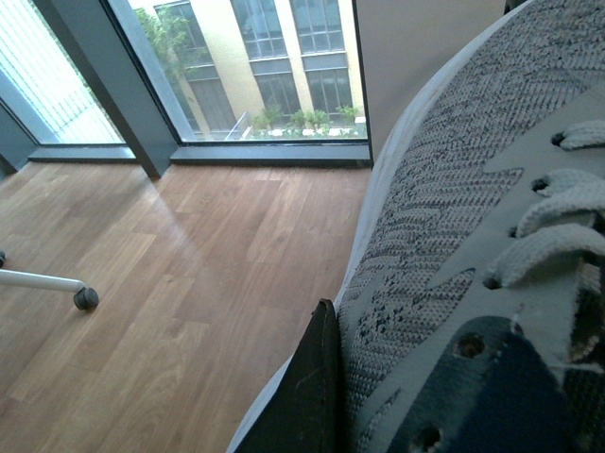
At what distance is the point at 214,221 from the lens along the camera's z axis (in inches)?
45.90

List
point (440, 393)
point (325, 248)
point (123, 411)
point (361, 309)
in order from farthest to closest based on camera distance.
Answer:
point (325, 248), point (123, 411), point (361, 309), point (440, 393)

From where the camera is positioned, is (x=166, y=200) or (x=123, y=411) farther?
(x=166, y=200)

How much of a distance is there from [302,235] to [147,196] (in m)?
0.650

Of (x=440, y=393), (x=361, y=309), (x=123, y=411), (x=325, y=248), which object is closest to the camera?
(x=440, y=393)

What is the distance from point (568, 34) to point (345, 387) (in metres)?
0.105

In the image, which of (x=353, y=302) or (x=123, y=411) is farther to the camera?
(x=123, y=411)

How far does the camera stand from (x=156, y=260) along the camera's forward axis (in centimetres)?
109.4

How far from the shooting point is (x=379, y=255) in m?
0.092

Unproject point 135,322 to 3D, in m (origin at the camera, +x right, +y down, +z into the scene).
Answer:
(-0.420, 0.229, 0.945)

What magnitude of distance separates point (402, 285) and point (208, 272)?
0.978m

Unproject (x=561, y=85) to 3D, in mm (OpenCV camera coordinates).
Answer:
(62, -35, 89)

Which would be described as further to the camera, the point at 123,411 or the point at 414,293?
the point at 123,411

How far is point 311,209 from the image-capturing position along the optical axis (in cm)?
110.5

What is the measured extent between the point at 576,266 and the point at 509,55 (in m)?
0.073

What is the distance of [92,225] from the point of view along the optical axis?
129.2cm

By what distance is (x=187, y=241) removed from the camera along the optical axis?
44.35 inches

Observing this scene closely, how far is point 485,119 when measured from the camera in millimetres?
95

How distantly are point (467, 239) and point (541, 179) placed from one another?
20 mm

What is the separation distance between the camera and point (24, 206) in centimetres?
149.2

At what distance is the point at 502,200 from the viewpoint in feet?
0.257

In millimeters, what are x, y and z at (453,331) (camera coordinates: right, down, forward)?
(26, 17, 64)

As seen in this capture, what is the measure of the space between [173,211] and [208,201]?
0.122 meters
